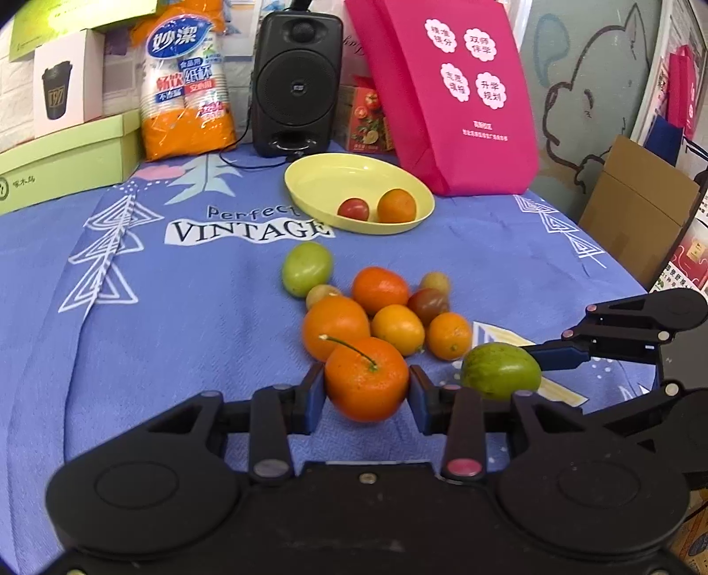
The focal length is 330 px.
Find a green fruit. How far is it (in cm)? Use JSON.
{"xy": [308, 264], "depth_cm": 25.2}
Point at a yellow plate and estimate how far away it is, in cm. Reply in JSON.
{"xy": [321, 180], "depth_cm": 42.4}
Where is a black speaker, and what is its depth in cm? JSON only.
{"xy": [298, 51], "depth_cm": 38.3}
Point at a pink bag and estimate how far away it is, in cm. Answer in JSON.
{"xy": [443, 63], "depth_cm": 41.0}
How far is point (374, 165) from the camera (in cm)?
47.6
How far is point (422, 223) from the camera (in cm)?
39.7
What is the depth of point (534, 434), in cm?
6.7
